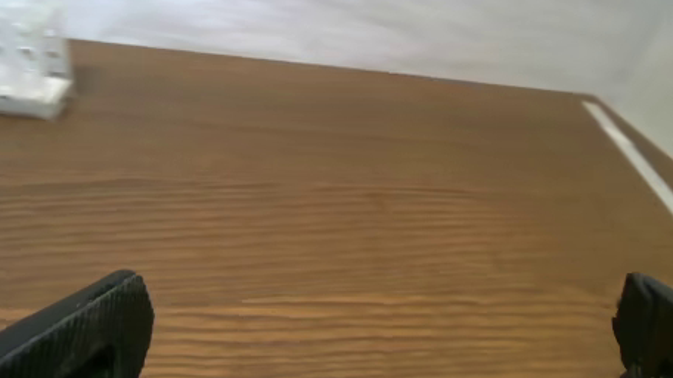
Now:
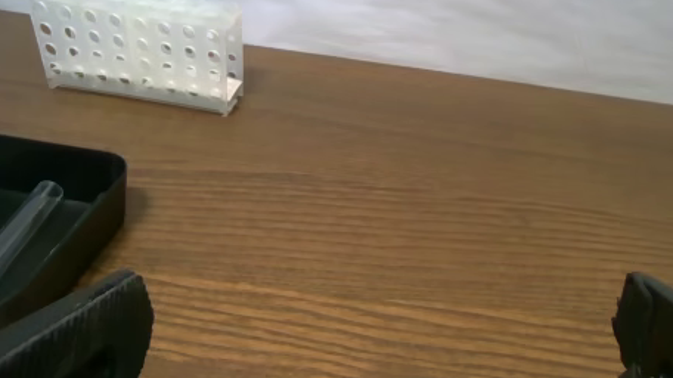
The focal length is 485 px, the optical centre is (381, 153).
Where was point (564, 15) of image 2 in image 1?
[412, 4]
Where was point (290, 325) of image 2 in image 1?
hidden
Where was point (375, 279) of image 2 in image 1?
[227, 281]
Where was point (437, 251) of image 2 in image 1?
[293, 245]
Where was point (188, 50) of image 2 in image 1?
out of view
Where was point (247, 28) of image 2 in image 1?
[75, 22]
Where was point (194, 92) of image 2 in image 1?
[4, 95]
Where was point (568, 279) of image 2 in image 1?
[422, 256]
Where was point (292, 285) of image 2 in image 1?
hidden
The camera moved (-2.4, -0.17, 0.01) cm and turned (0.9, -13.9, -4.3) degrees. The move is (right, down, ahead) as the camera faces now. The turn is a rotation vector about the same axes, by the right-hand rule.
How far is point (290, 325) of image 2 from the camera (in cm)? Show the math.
In image 1: hidden, so can't triangulate
Depth ≈ 28.5 cm
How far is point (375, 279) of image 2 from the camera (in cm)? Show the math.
In image 1: (227, 281)
Lens distortion: small
With the camera's turn undone = (227, 281) rotated by (-0.9, 13.9, 4.3) degrees = (340, 276)
Shift in x = 340 − 375 = -35 px
Pixels from centre = 340 − 381 = -41 px
Depth = (focal length × move right − pixels from centre × move ahead) ÷ shift = (485 × (-2.4) − (-41) × 0.01) ÷ (-35) = (-1164 − (-0.41)) ÷ (-35) = -1163.59 ÷ (-35) = 33.2 cm
